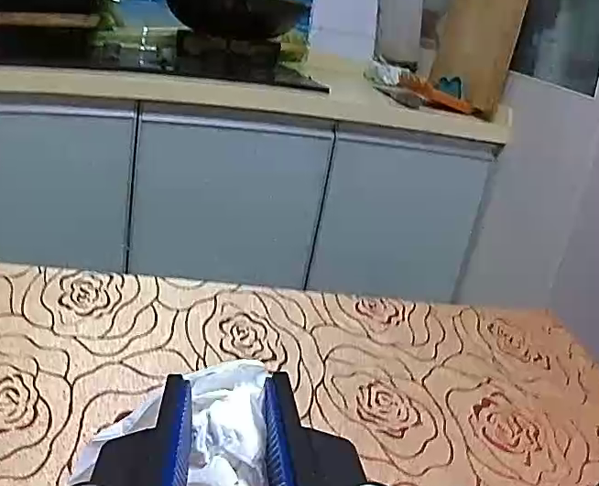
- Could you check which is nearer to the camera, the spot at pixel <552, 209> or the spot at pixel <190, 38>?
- The spot at pixel <552, 209>
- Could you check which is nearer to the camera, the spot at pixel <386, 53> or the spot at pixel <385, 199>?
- The spot at pixel <385, 199>
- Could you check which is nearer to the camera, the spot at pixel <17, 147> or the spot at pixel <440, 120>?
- The spot at pixel <17, 147>
